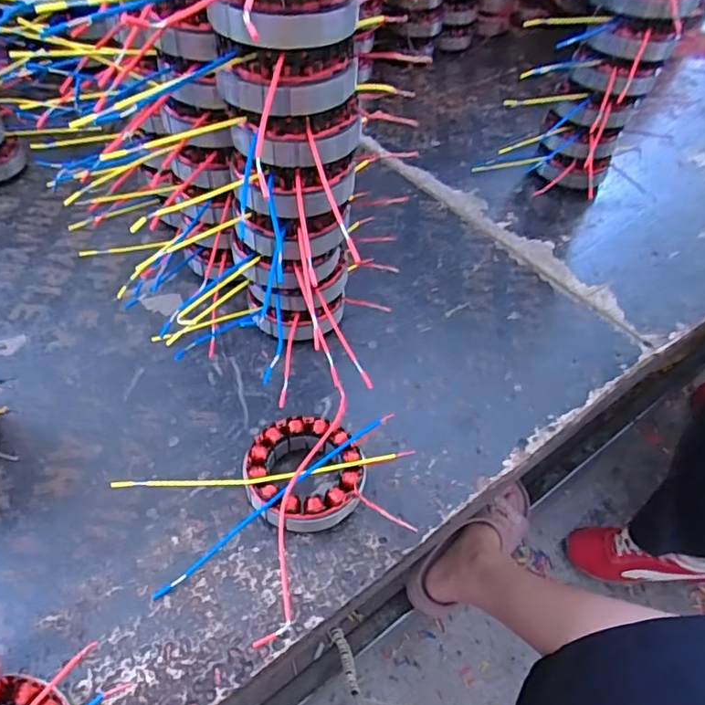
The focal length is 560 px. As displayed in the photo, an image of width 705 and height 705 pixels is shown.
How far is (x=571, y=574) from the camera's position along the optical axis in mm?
945

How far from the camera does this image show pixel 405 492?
420mm

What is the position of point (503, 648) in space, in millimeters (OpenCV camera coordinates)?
(248, 487, 853)

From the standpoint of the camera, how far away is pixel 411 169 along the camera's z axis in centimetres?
72.4

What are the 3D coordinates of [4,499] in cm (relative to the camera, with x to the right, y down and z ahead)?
(-25.3, 10.8, 38.4)

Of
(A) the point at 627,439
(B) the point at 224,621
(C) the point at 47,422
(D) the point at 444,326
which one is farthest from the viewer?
(A) the point at 627,439

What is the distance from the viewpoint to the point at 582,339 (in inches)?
21.73

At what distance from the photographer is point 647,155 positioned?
0.817 meters

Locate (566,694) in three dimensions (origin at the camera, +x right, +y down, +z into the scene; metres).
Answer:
(0.210, 0.334, 0.502)

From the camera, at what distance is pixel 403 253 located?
0.617 m

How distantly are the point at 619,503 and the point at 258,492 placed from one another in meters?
0.896

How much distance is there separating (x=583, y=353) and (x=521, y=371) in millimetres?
69

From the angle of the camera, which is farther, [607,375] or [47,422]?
[607,375]

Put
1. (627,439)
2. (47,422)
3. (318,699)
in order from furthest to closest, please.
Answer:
(627,439) > (318,699) > (47,422)

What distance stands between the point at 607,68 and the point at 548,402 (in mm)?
376

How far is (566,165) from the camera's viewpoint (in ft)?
2.293

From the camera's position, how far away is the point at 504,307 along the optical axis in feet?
1.882

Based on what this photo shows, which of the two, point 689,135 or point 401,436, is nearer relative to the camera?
point 401,436

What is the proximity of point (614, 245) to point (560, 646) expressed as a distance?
1.428 ft

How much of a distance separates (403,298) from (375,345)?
0.070m

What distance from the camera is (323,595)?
357 millimetres

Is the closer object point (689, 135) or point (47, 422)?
point (47, 422)

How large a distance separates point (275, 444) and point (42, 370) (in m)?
0.220
